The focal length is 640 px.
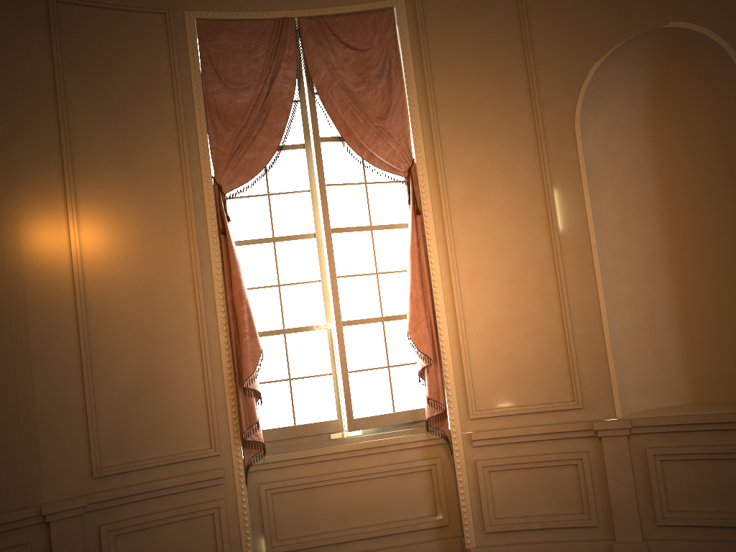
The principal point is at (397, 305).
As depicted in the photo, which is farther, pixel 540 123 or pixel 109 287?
pixel 540 123

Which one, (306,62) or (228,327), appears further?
(306,62)

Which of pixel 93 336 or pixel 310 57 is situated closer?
pixel 93 336

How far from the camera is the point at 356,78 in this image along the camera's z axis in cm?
422

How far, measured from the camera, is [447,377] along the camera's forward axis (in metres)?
4.07

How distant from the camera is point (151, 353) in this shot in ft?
12.4

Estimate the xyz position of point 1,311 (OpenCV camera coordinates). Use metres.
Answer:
(-2.11, 0.03, 3.40)

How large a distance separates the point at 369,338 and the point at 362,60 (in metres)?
1.84

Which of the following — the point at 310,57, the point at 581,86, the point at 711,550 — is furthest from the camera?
the point at 310,57

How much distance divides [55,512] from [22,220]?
1594 millimetres

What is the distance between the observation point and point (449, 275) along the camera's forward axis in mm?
4111

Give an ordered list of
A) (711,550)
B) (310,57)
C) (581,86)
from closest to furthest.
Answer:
(711,550)
(581,86)
(310,57)

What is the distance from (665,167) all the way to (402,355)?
2.10 m

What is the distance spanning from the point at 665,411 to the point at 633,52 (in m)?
2.22

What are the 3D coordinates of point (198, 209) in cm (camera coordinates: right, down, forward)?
(-124, -60, 397)

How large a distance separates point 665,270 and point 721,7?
1.54 meters

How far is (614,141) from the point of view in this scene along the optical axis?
4164mm

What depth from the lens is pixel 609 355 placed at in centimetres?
385

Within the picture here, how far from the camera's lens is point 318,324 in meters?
4.28

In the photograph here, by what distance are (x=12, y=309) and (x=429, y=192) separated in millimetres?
2508

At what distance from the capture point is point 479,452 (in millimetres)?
4033

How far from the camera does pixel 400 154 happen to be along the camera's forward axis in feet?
13.7

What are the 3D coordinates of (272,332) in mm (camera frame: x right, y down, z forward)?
(-828, 179, 4232)
